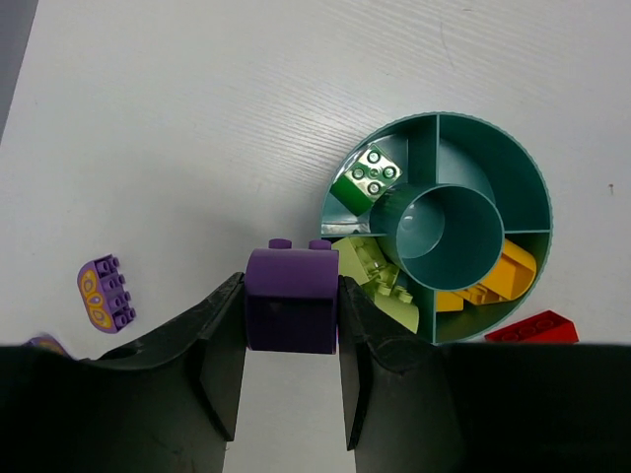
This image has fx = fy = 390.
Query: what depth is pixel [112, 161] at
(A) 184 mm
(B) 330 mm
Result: B
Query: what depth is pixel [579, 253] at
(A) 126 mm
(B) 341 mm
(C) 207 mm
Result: B
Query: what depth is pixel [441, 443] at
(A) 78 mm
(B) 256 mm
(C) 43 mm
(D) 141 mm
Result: C
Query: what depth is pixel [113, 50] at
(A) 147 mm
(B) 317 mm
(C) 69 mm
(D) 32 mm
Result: B
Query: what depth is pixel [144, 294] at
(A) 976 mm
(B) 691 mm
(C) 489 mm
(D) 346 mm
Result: D
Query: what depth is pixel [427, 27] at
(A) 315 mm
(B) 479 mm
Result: A
